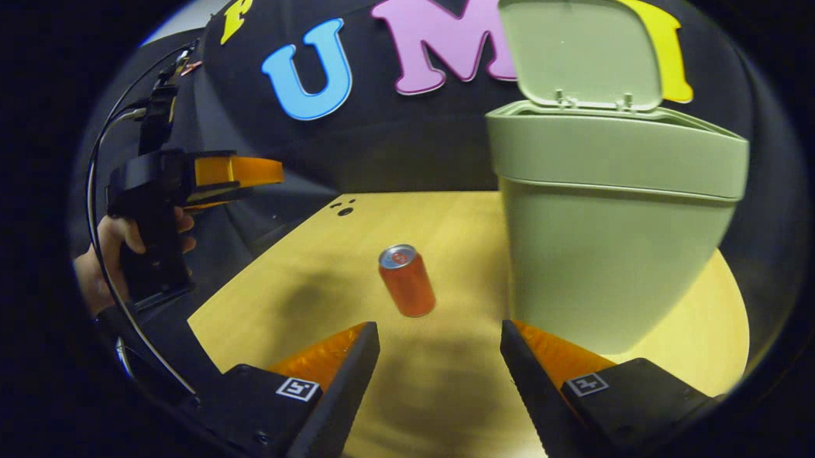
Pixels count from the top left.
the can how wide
2.2 inches

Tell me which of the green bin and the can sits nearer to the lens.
the green bin

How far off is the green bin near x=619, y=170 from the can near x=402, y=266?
10.2 inches

